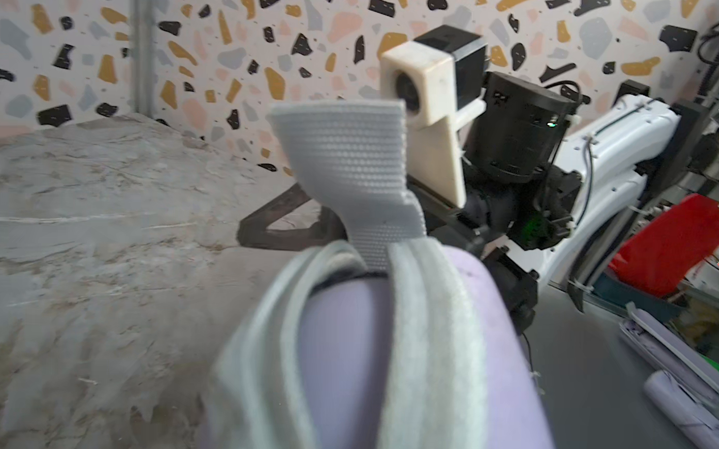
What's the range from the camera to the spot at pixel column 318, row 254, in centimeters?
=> 9.2 cm
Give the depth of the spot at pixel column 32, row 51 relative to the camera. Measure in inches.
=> 24.0 in
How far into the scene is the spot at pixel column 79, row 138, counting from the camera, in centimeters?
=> 63.9 cm
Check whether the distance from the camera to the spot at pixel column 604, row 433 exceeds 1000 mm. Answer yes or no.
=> no
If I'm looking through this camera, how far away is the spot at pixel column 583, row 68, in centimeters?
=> 58.7 cm
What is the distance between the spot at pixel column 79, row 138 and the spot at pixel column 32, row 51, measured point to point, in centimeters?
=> 13.5 cm
